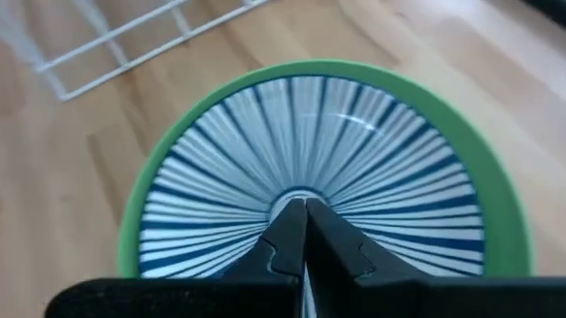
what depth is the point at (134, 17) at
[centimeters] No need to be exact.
35

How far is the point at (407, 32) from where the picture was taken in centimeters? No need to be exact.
28

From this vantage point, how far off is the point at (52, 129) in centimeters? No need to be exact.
30

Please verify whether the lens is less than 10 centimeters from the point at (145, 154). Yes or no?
No

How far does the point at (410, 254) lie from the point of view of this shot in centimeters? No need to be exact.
18

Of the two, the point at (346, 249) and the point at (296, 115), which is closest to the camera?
point at (346, 249)

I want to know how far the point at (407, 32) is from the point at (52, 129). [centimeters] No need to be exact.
35

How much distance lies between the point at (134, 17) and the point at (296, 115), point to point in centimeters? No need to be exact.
25

